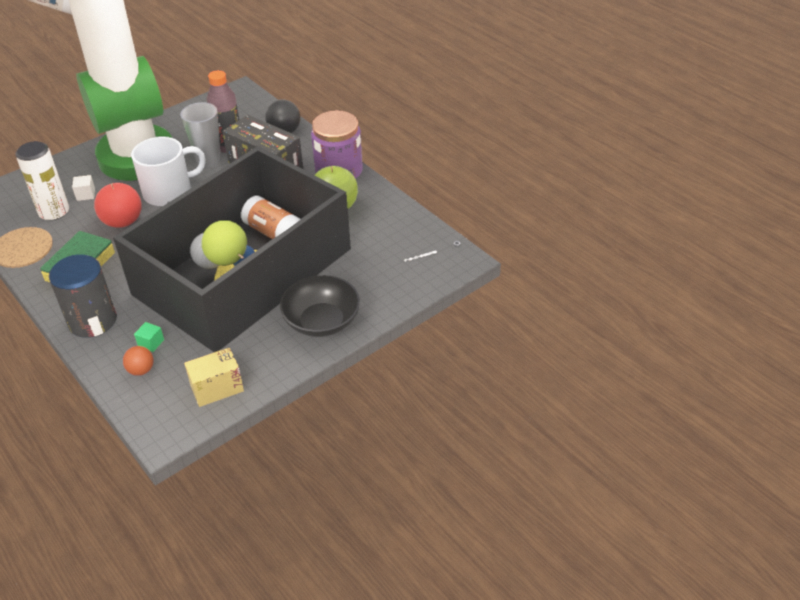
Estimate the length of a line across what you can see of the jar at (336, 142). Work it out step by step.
Actual size ≈ 9.7 cm
Opposite edges: (336, 111), (336, 165)
Apparent size = 165 - 111 = 54 px
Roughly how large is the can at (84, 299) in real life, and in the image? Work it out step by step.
Actual size ≈ 12.5 cm
Opposite edges: (68, 256), (97, 335)
Apparent size = √((97 - 68)² + (335 - 256)²) = 84 px
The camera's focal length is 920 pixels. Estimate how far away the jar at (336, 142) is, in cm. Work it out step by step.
Distance = focal length · actual size / apparent size = 920 · 9.7 / 54 = 165.3 cm
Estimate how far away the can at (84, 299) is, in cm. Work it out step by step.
Distance = focal length · actual size / apparent size = 920 · 12.5 / 84 = 136.9 cm
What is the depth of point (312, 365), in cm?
134.5
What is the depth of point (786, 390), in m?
2.387
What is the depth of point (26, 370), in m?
2.492
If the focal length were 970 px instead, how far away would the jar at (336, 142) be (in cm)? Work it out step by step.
Distance = focal length · actual size / apparent size = 970 · 9.7 / 54 = 174.2 cm
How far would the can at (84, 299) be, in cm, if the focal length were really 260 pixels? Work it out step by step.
Distance = focal length · actual size / apparent size = 260 · 12.5 / 84 = 38.7 cm
